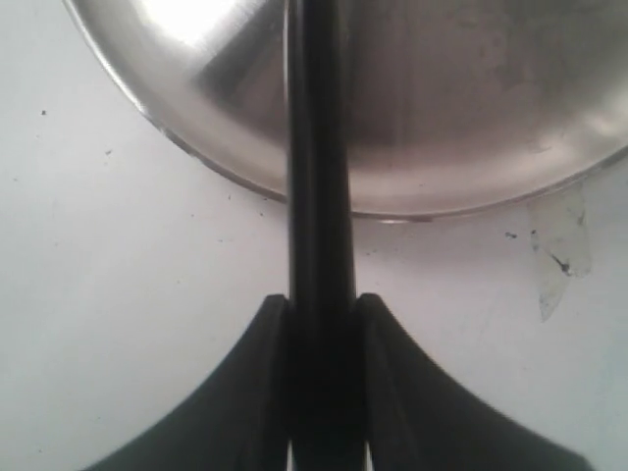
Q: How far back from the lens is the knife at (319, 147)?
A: About 4.4 in
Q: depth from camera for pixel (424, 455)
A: About 2.4 in
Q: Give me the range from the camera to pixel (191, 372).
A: About 8.0 in
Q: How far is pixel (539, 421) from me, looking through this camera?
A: About 7.6 in
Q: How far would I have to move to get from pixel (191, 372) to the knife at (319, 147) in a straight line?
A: About 5.3 in
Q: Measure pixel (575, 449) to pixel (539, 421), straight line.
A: About 0.7 in
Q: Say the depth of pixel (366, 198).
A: About 7.2 in
